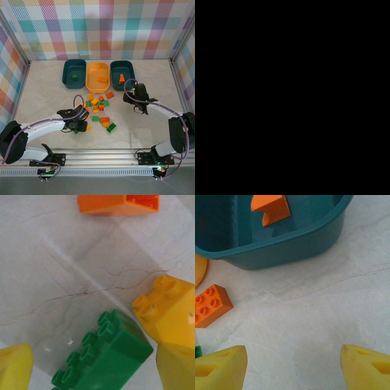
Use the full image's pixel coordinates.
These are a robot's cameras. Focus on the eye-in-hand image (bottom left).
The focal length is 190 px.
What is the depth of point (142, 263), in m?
0.114
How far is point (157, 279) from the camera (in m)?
0.113
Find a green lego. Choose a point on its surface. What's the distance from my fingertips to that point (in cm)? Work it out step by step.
Where the fingertips would meet: at (94, 353), depth: about 9.3 cm
Green lego: at (103, 358), depth: about 9.2 cm
Ahead = object depth - fingertip depth = 9.2 - 9.3 = -0.1 cm
Right of the fingertips: about 0.4 cm
Down from the fingertips: about 0.2 cm
Straight-line distance = sqrt(ahead^2 + right^2 + down^2) = sqrt((-0.1)^2 + 0.4^2 + 0.2^2) = 0.5 cm
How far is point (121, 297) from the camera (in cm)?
11.7
